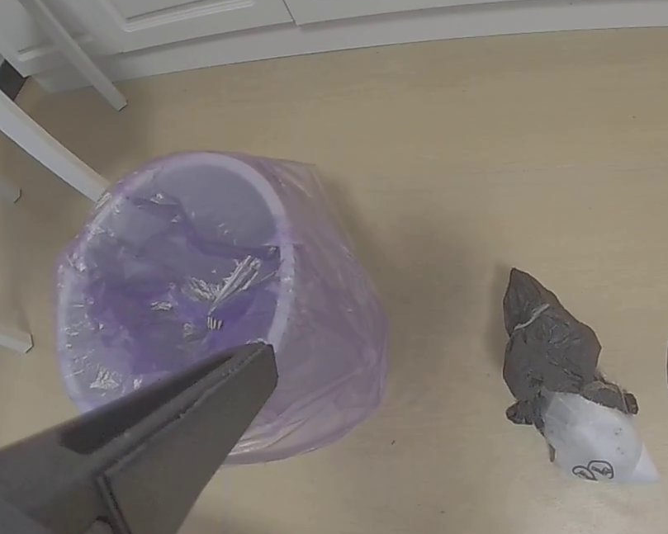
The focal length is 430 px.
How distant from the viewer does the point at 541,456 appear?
15.83 inches

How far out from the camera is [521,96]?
531mm

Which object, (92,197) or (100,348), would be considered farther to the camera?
(92,197)

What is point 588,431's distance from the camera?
33.0 centimetres

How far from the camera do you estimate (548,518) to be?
38.2 cm

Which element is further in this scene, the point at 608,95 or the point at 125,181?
the point at 608,95

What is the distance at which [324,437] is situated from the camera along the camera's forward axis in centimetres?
32.4

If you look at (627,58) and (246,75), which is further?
(246,75)

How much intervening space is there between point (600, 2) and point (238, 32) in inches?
24.16

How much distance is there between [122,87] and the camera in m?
0.891

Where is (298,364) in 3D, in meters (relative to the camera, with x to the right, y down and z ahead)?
(-0.024, 0.063, 0.290)

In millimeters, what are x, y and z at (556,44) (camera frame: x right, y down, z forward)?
(334, -334, 533)

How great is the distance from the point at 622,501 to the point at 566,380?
173 millimetres

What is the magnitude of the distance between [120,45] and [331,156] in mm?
525

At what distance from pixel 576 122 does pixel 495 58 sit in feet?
0.575

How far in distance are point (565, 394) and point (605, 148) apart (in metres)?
0.322

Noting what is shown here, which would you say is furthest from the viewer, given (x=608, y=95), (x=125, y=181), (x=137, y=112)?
(x=137, y=112)

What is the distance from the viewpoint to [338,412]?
0.315m

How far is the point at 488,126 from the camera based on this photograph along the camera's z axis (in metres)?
0.536

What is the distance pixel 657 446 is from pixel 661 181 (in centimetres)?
31.0

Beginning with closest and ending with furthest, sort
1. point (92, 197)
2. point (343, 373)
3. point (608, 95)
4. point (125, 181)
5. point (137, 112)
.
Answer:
point (343, 373)
point (125, 181)
point (608, 95)
point (92, 197)
point (137, 112)

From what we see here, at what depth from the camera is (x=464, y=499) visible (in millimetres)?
420

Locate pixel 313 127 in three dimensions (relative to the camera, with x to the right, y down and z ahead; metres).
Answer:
(-0.037, -0.210, 0.647)
